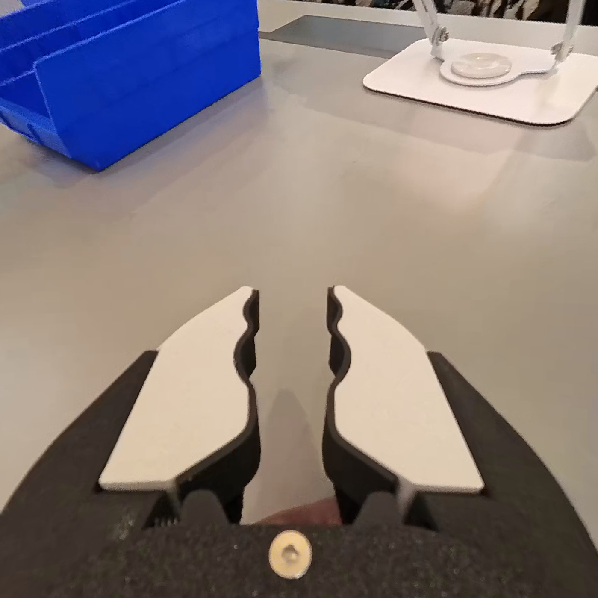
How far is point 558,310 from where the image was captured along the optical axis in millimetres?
208

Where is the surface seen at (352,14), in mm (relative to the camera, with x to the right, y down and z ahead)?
(89, -479, 611)

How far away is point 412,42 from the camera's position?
0.500m

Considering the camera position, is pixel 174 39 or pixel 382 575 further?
pixel 174 39

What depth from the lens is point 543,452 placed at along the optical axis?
16.0 cm

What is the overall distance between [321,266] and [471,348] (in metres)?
0.112

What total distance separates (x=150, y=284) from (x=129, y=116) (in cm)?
21.8

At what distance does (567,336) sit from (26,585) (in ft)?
0.801

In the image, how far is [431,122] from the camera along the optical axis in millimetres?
362

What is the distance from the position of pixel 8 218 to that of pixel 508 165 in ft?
1.516

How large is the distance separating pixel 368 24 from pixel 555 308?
1.862ft

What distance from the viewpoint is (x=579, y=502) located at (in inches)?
5.76

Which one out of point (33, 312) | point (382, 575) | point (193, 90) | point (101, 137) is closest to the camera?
point (382, 575)

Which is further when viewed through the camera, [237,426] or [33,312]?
[33,312]

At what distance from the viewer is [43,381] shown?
0.702ft

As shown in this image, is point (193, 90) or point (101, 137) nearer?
point (101, 137)

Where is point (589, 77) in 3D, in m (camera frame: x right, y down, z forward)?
(0.301, -0.229, 0.376)

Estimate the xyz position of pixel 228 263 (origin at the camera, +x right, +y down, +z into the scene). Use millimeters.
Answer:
(-54, -26, 265)

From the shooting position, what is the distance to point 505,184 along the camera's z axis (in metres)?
0.287

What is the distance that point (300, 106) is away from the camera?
418 mm

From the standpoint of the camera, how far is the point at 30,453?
185mm

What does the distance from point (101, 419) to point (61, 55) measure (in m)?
0.353

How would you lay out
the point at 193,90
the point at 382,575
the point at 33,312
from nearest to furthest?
the point at 382,575 < the point at 33,312 < the point at 193,90
